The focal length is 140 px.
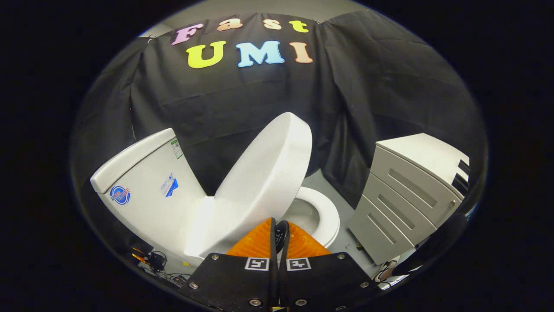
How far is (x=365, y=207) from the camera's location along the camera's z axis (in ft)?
1.586

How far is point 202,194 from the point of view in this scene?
431 mm

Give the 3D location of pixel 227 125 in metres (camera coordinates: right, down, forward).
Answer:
(-0.369, -0.292, 0.908)

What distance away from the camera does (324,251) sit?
0.077 meters

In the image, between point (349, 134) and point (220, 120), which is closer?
point (220, 120)

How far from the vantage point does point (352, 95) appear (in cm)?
84.1

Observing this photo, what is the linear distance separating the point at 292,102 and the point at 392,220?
103.3 centimetres

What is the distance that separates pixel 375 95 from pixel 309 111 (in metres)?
0.542

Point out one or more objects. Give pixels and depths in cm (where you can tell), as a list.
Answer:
- tank [147, 186]
- toilet [190, 225]: 28.6 cm
- seat [326, 212]: 36.9 cm
- grey cabinet [407, 199]

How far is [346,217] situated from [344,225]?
0.066m

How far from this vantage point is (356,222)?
1.796 feet

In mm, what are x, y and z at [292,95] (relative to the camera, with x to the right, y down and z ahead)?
(86, -570, 966)

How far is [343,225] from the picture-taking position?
652 mm

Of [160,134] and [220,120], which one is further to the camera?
[220,120]

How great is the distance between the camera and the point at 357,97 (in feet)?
2.679

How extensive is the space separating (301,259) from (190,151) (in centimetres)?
107.3

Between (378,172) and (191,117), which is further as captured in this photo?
(191,117)

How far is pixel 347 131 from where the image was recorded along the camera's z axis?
100.3 cm
